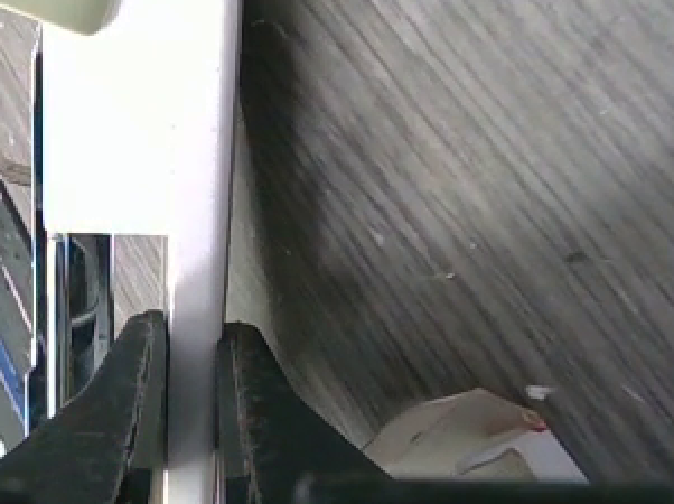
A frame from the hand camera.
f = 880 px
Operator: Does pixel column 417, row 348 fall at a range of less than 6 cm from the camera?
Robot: no
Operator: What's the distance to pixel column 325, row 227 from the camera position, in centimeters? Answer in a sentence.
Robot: The distance from the camera to pixel column 325, row 227 comes out to 14.1 cm.
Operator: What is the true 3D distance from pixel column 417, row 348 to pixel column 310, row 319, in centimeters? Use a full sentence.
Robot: Pixel column 417, row 348 and pixel column 310, row 319 are 2.4 cm apart.
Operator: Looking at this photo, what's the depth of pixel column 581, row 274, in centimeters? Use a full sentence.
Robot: The camera is separated from pixel column 581, row 274 by 10.8 cm.
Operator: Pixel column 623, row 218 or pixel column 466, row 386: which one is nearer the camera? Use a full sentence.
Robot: Out of pixel column 623, row 218 and pixel column 466, row 386, closest to the camera is pixel column 623, row 218.
